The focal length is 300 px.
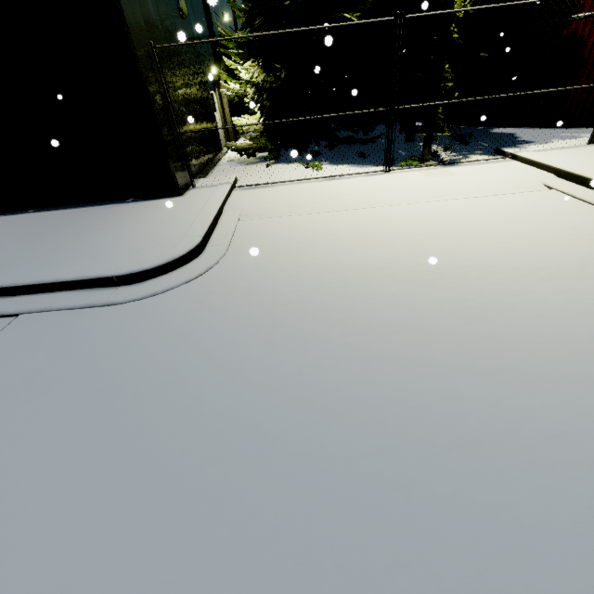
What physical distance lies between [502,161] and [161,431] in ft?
31.2

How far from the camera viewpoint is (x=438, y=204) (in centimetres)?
600

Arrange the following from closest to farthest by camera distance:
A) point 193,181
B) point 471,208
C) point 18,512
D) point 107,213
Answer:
point 18,512, point 471,208, point 107,213, point 193,181

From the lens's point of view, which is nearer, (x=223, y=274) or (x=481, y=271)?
(x=481, y=271)

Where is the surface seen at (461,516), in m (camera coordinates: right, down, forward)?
(1.03, 1.37, 1.85)

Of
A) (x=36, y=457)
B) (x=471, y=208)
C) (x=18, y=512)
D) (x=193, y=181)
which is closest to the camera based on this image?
(x=18, y=512)

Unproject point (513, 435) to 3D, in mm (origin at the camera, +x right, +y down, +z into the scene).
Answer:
(1618, 1036, 2217)

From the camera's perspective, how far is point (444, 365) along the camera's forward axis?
279 centimetres

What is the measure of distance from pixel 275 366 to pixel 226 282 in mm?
1825

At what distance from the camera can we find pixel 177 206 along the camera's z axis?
21.9 ft

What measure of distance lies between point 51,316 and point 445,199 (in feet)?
23.8

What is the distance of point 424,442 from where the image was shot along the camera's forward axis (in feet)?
7.36

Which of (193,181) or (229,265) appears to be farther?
(193,181)

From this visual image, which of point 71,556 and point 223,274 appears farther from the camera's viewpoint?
point 223,274

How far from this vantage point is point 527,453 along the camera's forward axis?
211cm

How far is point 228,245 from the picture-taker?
5.31 metres

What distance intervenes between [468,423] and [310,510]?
1.37 metres

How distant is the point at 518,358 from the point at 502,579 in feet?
5.84

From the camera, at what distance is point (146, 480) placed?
2.21 m

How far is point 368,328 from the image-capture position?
330 centimetres

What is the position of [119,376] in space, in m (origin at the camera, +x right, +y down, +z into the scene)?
(-1.83, 0.82, 3.06)

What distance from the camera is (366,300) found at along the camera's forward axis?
3.69m

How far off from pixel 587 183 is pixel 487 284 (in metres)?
4.38
